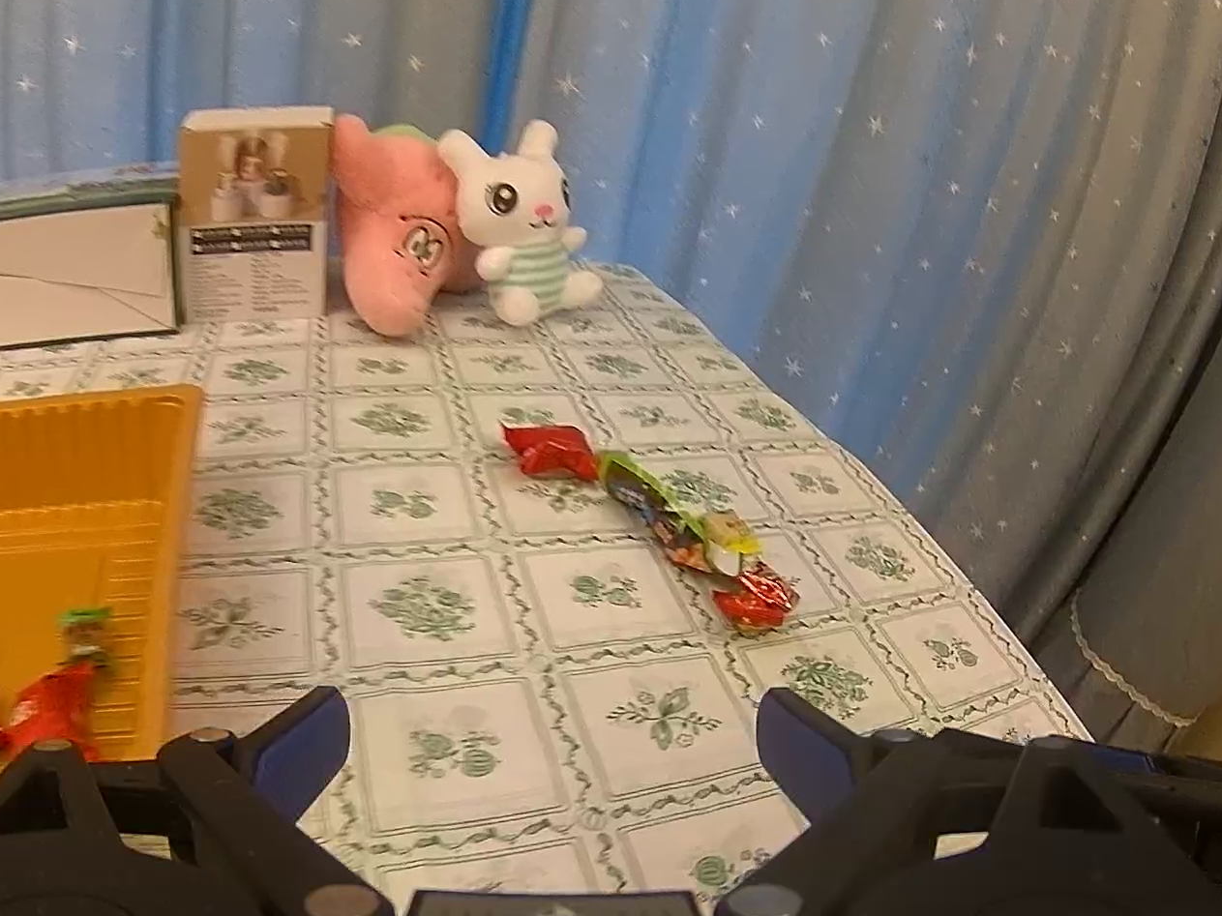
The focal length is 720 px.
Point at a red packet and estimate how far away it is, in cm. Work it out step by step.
Position in the image: (550, 450)
Opposite edges: (508, 448), (596, 455)
Size in the image = sqrt((596 - 508)^2 + (455 - 448)^2) = 88 px
True size: about 5.7 cm
Depth = focal length * true size / size in the image = 720 * 5.7 / 88 = 46.6 cm
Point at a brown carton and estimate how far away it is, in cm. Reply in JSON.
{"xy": [254, 211], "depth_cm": 53.7}
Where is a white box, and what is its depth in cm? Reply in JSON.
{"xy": [42, 274], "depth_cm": 47.9}
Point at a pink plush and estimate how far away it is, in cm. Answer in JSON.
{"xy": [395, 235], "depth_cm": 59.4}
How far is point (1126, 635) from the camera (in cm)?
94.7
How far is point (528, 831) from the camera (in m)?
0.276
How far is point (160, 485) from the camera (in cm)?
38.8
